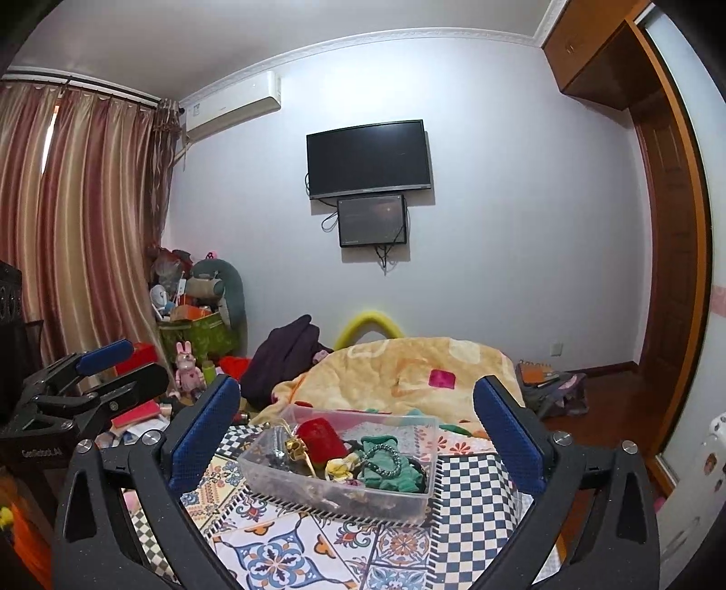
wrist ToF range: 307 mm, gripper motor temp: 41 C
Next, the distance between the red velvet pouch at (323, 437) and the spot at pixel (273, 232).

1.65 meters

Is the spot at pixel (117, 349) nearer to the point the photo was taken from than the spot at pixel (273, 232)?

Yep

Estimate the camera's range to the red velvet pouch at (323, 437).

0.36 meters

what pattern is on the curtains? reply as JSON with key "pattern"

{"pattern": "vertical stripes"}

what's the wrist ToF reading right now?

307 mm

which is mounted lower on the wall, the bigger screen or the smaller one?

The smaller screen is mounted below the bigger one.

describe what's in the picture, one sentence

A room seen between two gripper fingers with blue pads, with a clear plastic bin of assorted items on a patterned cloth, a yellowish blanket behind it, and two screens on the far wall.

